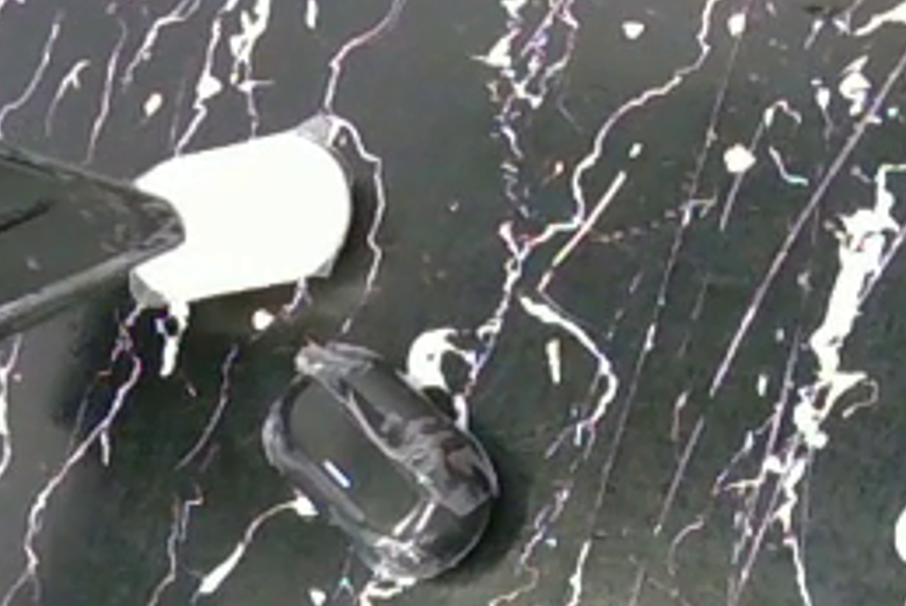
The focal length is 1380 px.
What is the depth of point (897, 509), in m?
0.295
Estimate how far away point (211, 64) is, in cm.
42.4
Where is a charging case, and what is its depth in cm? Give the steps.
Pixel: (250, 215)
Endpoints: (218, 148), (255, 287)
Span in the image = √((255 - 218)² + (287 - 148)²) = 144 px
True span ≈ 3.9 cm
Depth = focal length · true span / span in the image = 1380 · 3.9 / 144 = 37.4 cm
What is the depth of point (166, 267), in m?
0.382
